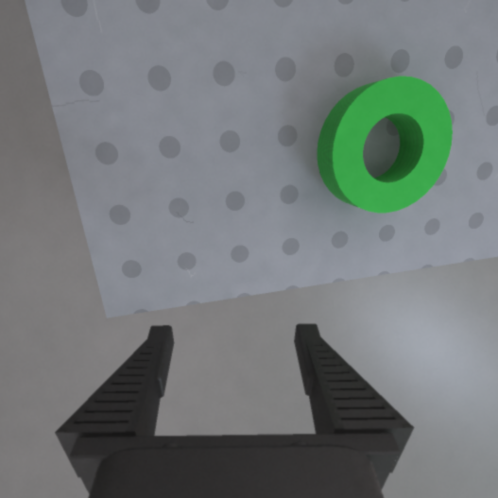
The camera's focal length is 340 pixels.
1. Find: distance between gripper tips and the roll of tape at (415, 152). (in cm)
About 13.0 centimeters straight-line.
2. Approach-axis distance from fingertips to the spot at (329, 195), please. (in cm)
Roughly 7.3 centimeters ahead of the tips.
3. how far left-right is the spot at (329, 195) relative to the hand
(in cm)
Just about 5.3 centimeters to the right.
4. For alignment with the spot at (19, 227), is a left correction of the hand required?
yes
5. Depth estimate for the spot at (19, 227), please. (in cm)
16.6 centimeters.
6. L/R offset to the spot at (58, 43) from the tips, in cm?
Should be 7.4 centimeters to the left.
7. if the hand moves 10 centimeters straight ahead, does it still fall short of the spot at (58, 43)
no
